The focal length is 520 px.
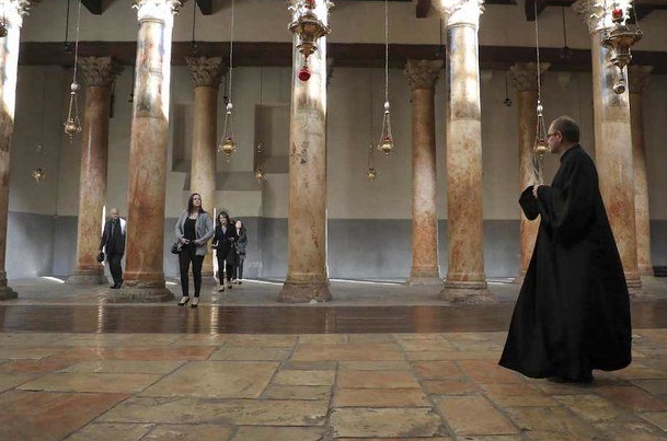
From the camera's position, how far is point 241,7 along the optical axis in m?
13.7

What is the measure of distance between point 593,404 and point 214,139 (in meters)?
13.3

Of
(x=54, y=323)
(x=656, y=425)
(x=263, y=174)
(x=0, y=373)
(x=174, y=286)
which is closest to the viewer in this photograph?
(x=656, y=425)

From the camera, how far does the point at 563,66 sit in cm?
1526

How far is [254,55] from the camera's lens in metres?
14.5

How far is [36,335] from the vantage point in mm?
5044

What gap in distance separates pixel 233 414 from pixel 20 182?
16291 mm

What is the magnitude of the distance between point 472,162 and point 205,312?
548 cm

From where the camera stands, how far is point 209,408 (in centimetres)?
265

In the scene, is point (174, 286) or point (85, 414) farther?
point (174, 286)

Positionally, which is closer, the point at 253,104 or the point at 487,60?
the point at 487,60

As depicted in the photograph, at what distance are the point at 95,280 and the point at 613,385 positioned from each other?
13.0 meters

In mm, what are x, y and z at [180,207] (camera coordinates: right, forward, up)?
(-5255, 17601, 452)

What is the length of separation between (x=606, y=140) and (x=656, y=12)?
6745mm

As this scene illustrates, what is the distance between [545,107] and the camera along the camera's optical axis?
1821cm

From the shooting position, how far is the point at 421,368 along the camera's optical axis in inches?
147

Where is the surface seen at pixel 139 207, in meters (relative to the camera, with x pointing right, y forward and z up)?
(-3.46, 9.16, 0.24)

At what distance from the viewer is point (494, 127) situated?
1832cm

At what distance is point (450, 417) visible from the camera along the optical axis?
2.55 metres

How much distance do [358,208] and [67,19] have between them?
34.1ft

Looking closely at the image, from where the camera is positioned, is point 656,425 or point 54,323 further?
point 54,323

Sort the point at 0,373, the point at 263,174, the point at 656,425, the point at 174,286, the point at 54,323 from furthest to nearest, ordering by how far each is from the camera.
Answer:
the point at 263,174 > the point at 174,286 > the point at 54,323 > the point at 0,373 > the point at 656,425

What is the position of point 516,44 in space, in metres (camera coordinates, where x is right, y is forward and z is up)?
(4.95, 14.00, 4.78)
